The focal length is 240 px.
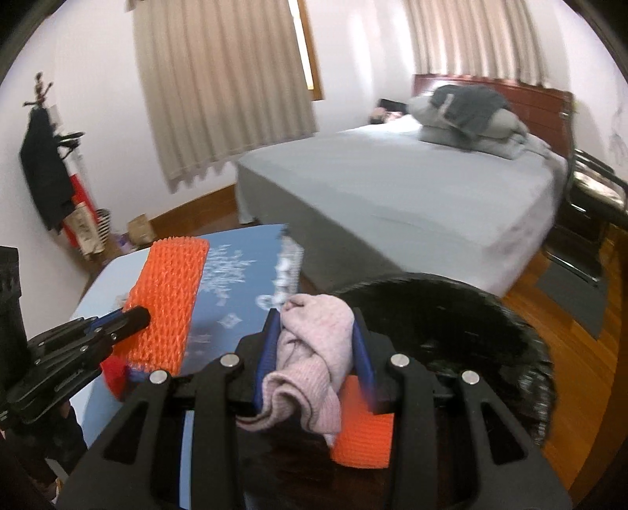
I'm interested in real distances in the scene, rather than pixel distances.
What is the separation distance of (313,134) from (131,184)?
1857 mm

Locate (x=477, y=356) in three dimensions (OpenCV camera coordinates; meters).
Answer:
(0.218, 0.133, 0.249)

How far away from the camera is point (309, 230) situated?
83.8cm

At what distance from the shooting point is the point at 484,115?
0.857 m

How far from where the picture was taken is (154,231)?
6.324 feet

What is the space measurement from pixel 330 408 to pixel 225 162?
231.9 cm

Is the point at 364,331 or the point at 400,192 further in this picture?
the point at 400,192

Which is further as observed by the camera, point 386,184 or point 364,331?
point 386,184

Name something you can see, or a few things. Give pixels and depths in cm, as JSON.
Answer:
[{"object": "black bin", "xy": [470, 314], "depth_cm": 25.9}, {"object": "pink sock", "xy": [314, 352], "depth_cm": 9.9}]

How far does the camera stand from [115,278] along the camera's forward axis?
47.1 cm

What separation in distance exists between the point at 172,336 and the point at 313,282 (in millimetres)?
878

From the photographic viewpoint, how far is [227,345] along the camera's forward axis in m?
0.286

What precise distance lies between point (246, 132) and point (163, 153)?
78.0 cm

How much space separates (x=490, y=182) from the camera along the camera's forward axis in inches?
26.40

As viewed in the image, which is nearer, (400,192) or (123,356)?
(123,356)

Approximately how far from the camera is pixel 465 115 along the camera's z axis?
0.904 metres

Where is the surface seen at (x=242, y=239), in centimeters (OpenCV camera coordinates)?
(-15.7, -3.8, 50.1)

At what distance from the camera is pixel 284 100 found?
1.922 meters
